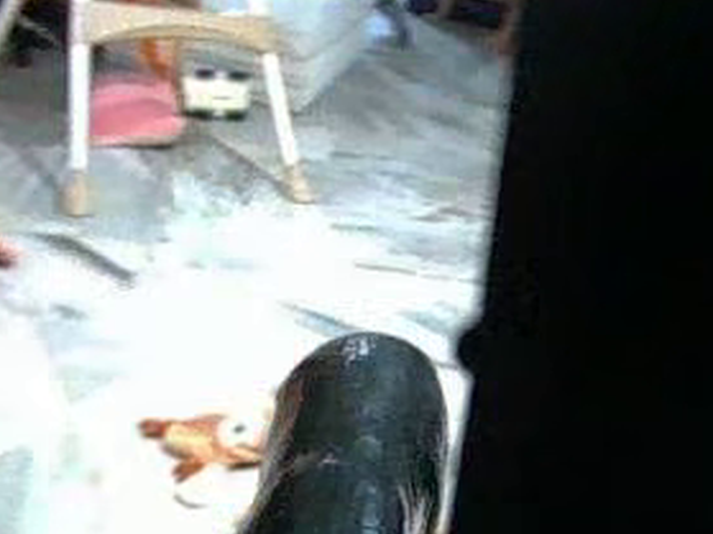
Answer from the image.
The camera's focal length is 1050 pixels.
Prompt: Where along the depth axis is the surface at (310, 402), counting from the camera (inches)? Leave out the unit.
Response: 3.5

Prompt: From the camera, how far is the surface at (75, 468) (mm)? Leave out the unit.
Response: 1298

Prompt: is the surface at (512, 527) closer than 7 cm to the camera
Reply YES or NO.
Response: YES.

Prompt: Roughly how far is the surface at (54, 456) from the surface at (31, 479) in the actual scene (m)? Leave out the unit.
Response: 0.052

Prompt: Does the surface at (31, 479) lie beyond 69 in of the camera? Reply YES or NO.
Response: NO.

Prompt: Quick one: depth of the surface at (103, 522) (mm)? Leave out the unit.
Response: 1222

